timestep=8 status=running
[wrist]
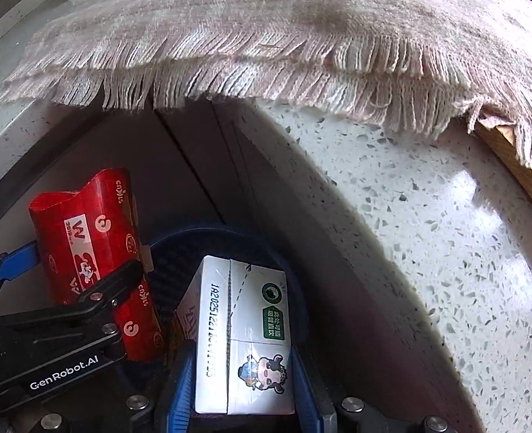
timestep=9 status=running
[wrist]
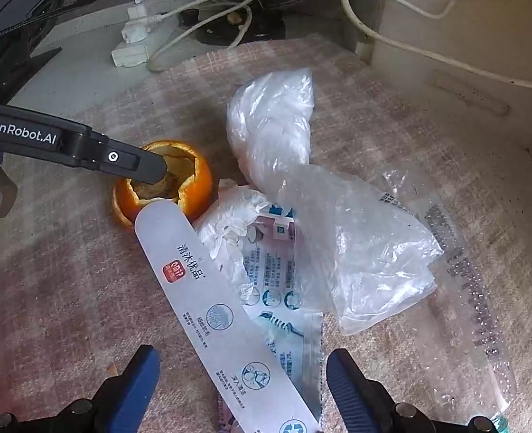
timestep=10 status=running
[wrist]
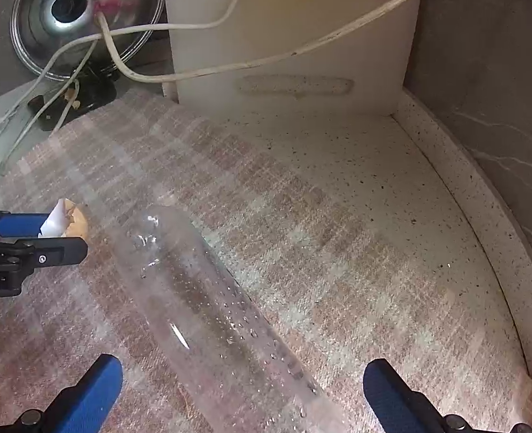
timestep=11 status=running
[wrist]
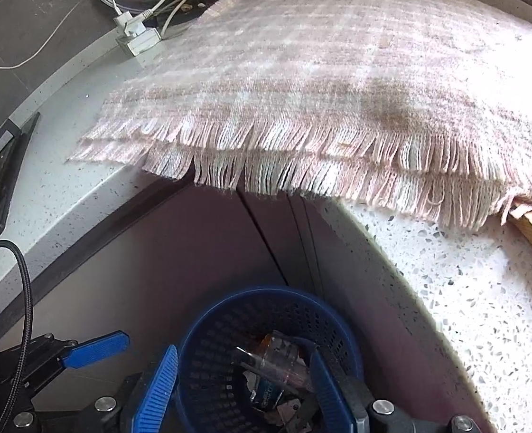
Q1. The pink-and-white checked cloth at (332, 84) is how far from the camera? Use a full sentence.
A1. The z-distance from the camera to the pink-and-white checked cloth at (332, 84) is 17.2 cm.

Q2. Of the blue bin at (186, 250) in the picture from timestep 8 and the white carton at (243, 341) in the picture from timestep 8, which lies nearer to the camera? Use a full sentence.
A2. Checking the blue bin at (186, 250) in the picture from timestep 8 against the white carton at (243, 341) in the picture from timestep 8, the one with less depth is the white carton.

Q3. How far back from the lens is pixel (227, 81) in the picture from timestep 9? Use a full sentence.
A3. Looking through the camera, pixel (227, 81) in the picture from timestep 9 is about 27.6 cm away.

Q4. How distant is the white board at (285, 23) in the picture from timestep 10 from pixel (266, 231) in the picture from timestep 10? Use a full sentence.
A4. Between pixel (266, 231) in the picture from timestep 10 and the white board at (285, 23) in the picture from timestep 10, the distance is 21.6 cm.

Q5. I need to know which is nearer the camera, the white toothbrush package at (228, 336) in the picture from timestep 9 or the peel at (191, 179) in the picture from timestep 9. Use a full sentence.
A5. Looking at the white toothbrush package at (228, 336) in the picture from timestep 9 and the peel at (191, 179) in the picture from timestep 9, the camera sits closer to the white toothbrush package.

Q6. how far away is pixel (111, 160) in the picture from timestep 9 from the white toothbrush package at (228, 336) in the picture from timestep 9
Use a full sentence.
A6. The white toothbrush package at (228, 336) in the picture from timestep 9 and pixel (111, 160) in the picture from timestep 9 are 10.7 cm apart.

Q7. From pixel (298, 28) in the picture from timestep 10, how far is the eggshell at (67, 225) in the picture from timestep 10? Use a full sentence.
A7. From pixel (298, 28) in the picture from timestep 10 to the eggshell at (67, 225) in the picture from timestep 10 it is 27.9 cm.

